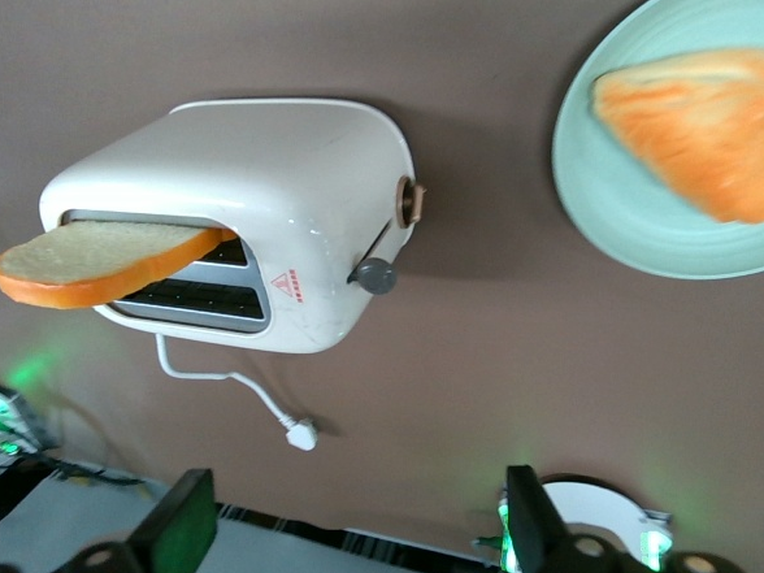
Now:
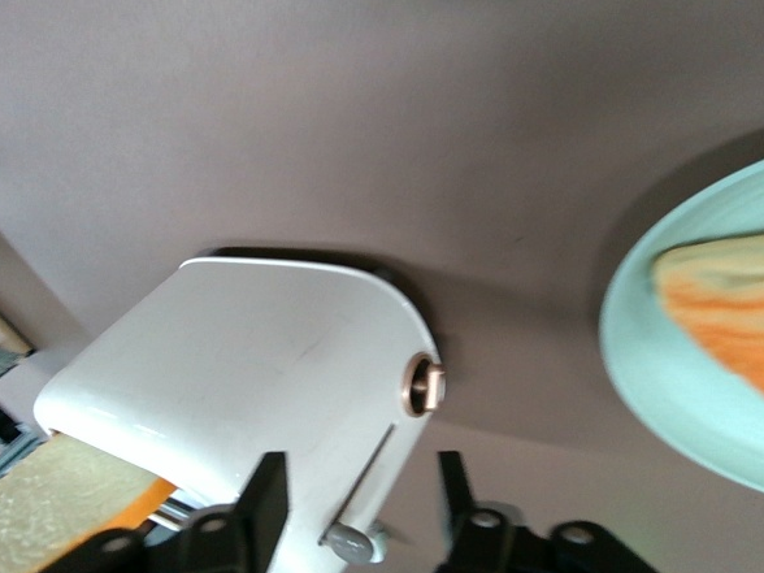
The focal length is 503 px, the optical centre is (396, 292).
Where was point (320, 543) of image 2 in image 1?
[349, 281]
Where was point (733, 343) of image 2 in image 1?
[645, 124]
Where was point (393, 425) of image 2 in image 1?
[390, 222]
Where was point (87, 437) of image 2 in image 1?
[126, 201]
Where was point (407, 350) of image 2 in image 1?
[399, 168]
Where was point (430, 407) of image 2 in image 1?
[415, 218]
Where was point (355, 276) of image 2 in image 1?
[352, 106]
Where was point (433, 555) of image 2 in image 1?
[363, 439]
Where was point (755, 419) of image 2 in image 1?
[646, 217]
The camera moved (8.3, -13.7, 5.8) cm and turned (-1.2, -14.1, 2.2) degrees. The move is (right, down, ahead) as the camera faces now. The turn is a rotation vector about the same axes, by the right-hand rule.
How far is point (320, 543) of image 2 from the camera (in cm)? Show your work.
Same point in image 1: (349, 281)
Lens distortion: small
With the camera's turn undone = (349, 281) rotated by (1.2, 14.1, -2.2) degrees = (473, 270)
Shift in y = 270 − 543 = -273 px
Pixels from centre = 270 − 292 = -22 px
Depth = (focal length × move down − pixels from centre × move ahead) / shift = (503 × (-13.7) − (-22) × 5.8) / (-273) = (-6891.1 − (-127.6)) / (-273) = -6763.5 / (-273) = 24.8 cm
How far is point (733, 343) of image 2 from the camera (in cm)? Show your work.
Same point in image 1: (645, 124)
Lens distortion: small
With the camera's turn undone = (645, 124) rotated by (1.2, 14.1, -2.2) degrees = (819, 67)
Shift in y = 67 − 343 = -276 px
Pixels from centre = 67 − 292 = -225 px
Depth = (focal length × move down − pixels from centre × move ahead) / shift = (503 × (-13.7) − (-225) × 5.8) / (-276) = (-6891.1 − (-1305)) / (-276) = -5586.1 / (-276) = 20.2 cm
